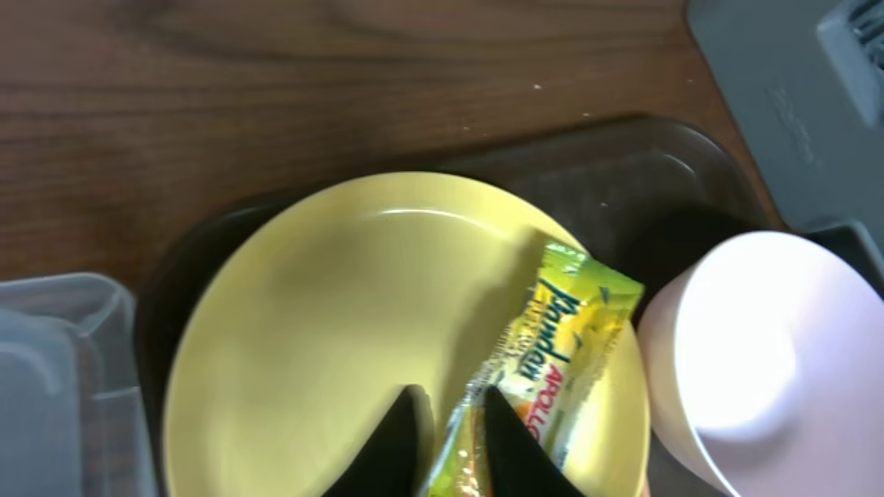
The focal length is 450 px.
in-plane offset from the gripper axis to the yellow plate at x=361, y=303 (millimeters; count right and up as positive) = -36, -35
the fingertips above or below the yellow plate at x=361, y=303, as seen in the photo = below
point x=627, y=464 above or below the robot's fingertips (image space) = below
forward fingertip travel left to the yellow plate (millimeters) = 95
